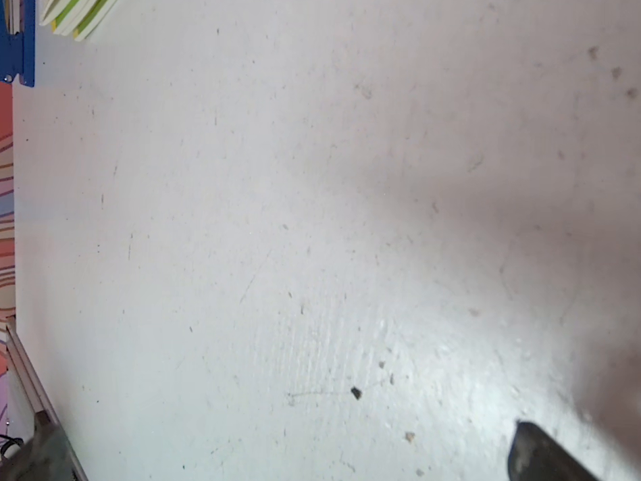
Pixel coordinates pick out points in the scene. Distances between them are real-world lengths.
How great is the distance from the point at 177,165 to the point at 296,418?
134 mm

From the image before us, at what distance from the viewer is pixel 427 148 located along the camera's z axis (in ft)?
0.43

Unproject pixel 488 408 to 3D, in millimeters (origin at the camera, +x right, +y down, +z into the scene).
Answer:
(44, 41, 128)

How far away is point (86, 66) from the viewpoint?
13.00 inches

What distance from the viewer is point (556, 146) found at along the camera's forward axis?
0.11 meters

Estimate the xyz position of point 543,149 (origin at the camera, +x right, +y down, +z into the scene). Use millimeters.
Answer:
(52, -21, 110)

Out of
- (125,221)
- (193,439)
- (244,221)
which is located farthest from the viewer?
(125,221)

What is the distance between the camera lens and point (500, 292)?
4.79 inches

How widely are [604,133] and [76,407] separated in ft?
1.46

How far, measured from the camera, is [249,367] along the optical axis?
207 mm

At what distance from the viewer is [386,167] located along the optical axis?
0.467 feet

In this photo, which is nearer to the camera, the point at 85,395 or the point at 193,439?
the point at 193,439

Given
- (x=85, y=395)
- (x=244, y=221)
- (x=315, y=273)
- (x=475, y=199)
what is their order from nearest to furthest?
(x=475, y=199)
(x=315, y=273)
(x=244, y=221)
(x=85, y=395)

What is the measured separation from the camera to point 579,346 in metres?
0.11

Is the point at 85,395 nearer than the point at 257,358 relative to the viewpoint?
No

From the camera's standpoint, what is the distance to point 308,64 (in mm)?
161

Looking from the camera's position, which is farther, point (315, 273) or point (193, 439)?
point (193, 439)

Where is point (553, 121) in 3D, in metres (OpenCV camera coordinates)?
(0.054, -0.026, 0.107)

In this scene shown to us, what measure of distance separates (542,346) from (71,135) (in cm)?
37.8

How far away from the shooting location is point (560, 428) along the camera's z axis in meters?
0.12

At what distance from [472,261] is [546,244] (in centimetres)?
1.9

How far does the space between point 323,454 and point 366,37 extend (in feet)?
0.46

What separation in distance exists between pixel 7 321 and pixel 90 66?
471 millimetres
